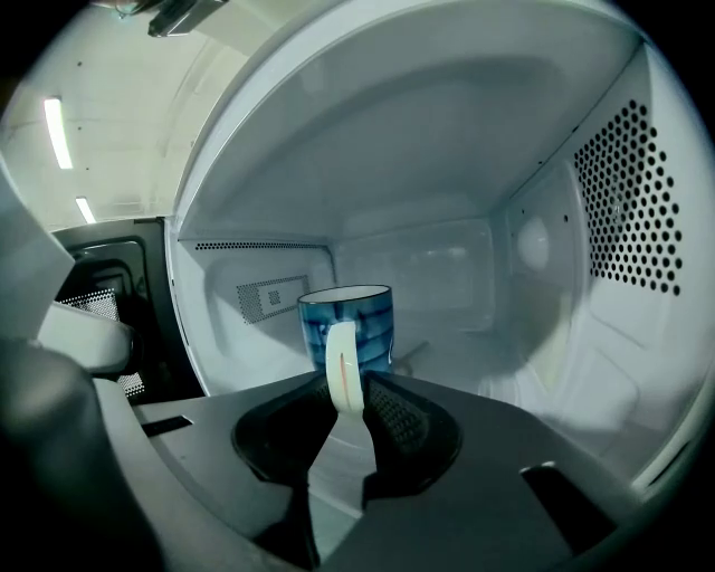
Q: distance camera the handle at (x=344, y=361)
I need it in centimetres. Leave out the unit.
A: 9.8
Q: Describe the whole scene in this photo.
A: A gripper with black fingertips holds a blue patterned mug by its pale handle inside what looks like a white microwave. The cavity has a panel of round holes on the right wall and smaller vents on the left. Outside it, on the left, are a dark door-like panel and a pale ceiling with bright strip lights.
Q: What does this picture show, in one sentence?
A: A gripper holds a blue mug by its light-coloured handle inside a white, microwave-like compartment.
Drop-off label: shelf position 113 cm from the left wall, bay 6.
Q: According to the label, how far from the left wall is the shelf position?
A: The shelf position is 113 cm from the left wall.
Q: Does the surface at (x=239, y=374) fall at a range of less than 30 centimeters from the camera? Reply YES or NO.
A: YES
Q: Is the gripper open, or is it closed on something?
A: Closed on a handle
